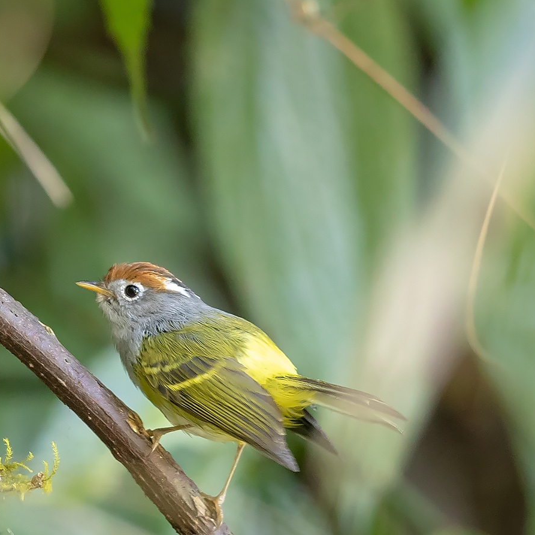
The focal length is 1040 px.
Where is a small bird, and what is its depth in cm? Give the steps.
Position in the image: (215, 369)
Edges: (78, 283), (399, 429)
Span in pixels = √((399 − 78)² + (429 − 283)²) = 353 px
Real span ≈ 9.0 cm
Depth = focal length × real span ÷ span in pixels = 1040 × 9.0 ÷ 353 = 26.5 cm
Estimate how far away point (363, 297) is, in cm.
33.1
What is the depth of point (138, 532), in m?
0.357
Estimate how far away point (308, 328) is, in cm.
32.1
